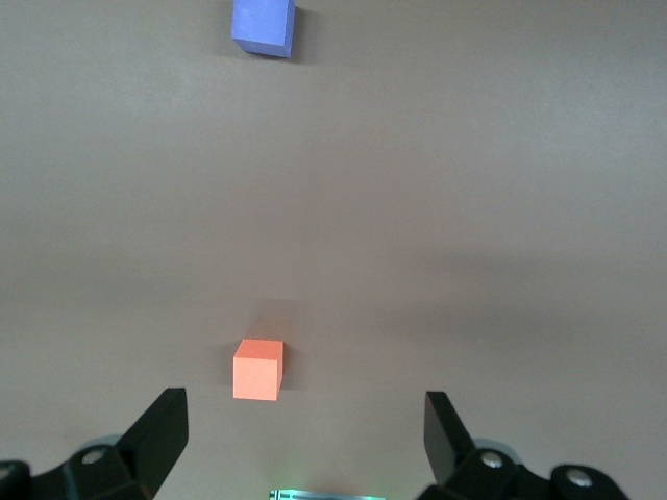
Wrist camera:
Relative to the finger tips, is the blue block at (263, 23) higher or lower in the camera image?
higher
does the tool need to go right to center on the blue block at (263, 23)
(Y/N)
N
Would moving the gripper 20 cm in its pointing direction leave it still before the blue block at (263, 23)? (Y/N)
Y
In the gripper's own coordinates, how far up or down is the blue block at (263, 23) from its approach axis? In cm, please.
27.6 cm up
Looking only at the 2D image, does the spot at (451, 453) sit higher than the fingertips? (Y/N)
N
